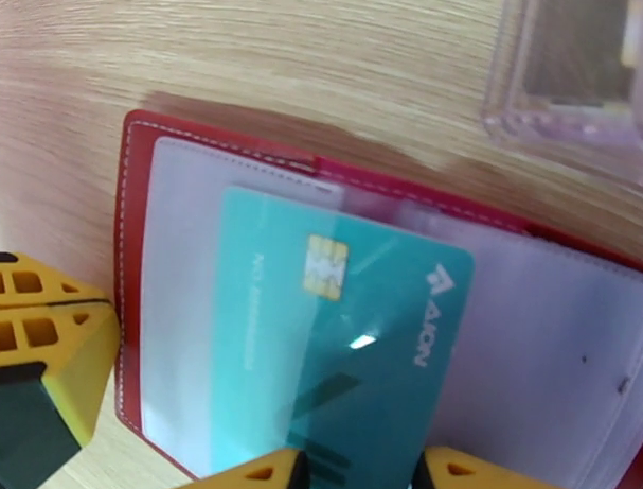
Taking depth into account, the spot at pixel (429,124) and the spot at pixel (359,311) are 4 centimeters apart.
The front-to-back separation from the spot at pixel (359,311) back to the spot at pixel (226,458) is 3 centimeters.
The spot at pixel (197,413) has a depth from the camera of 11 centimeters.
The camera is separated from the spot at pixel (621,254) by 7 centimeters.
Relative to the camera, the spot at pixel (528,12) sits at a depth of 7 centimeters.
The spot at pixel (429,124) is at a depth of 8 centimeters.
